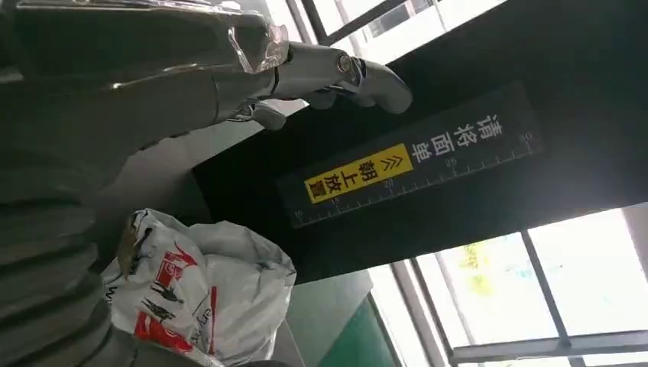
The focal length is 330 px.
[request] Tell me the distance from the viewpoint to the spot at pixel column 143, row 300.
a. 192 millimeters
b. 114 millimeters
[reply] a. 192 millimeters
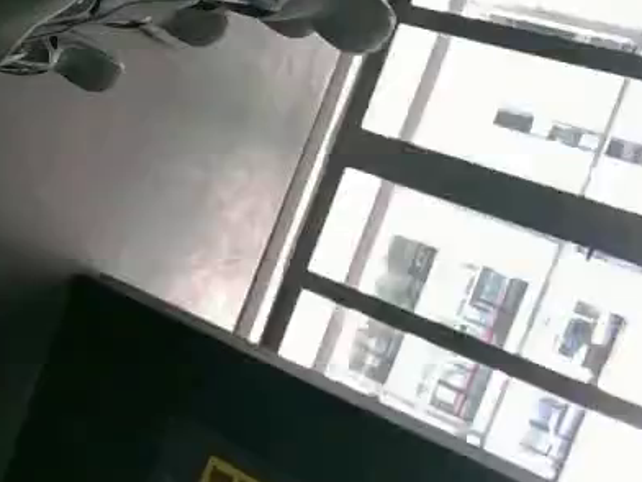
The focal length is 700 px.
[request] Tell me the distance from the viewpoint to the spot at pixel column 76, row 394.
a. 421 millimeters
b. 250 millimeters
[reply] a. 421 millimeters
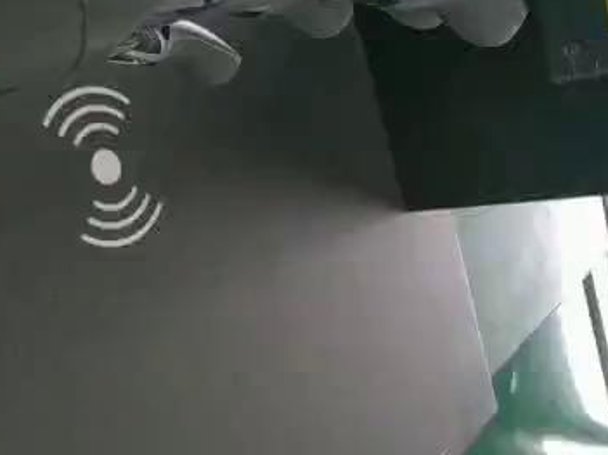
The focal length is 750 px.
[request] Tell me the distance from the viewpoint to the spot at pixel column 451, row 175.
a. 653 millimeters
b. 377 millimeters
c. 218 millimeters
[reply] b. 377 millimeters
